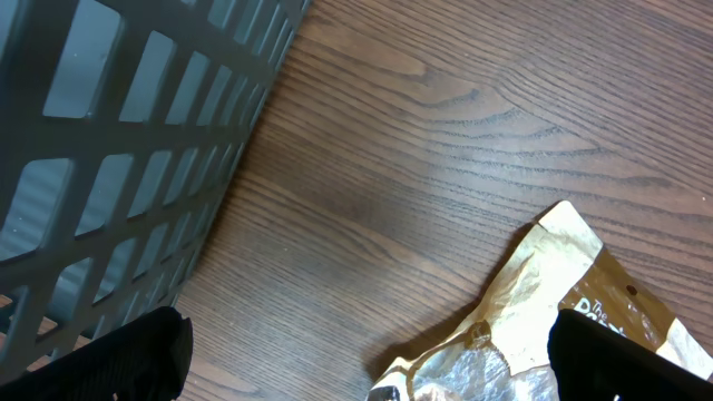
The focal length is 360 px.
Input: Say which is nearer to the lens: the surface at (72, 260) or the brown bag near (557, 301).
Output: the surface at (72, 260)
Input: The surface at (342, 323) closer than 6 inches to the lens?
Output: no
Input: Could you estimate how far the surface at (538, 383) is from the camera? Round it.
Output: 9 inches
